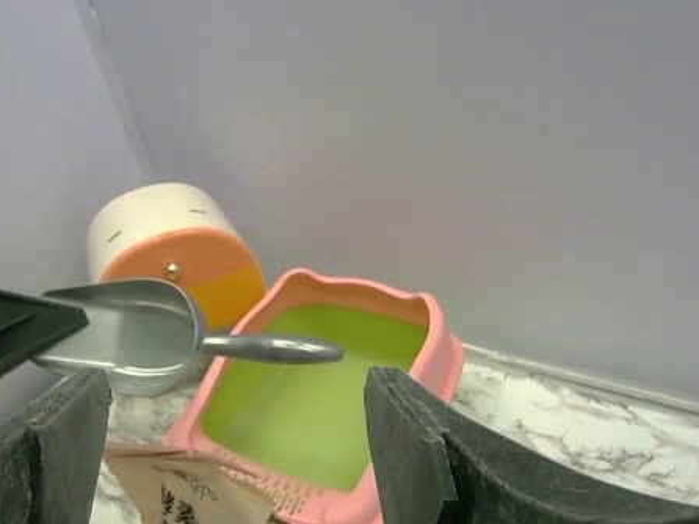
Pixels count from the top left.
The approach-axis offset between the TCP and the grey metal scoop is 0.179 meters.
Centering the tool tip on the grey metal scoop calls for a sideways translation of 0.075 meters left.
